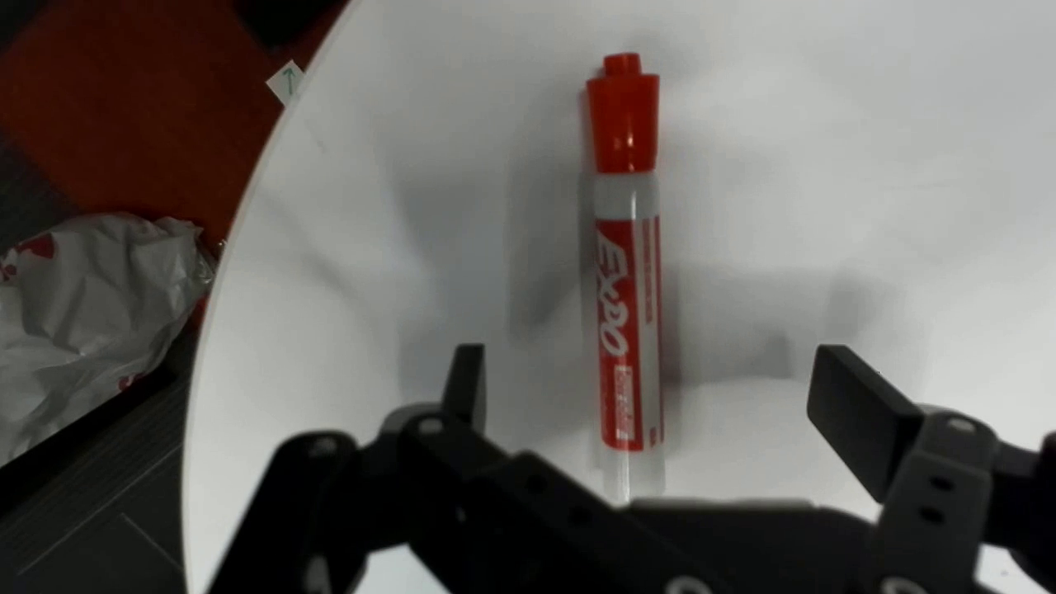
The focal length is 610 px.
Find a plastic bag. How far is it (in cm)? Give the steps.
Position in the image: (104, 281)
Edge pixels: (32, 238), (125, 387)
Apparent span = sqrt((125 - 32)^2 + (387 - 238)^2) = 176 px
Real span: about 23.7 cm
Distance from the camera = focal length * real span / apparent span = 610 * 23.7 / 176 = 82.1 cm
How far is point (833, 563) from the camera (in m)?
0.08
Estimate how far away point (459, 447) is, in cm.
10.8
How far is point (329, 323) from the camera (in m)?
0.17
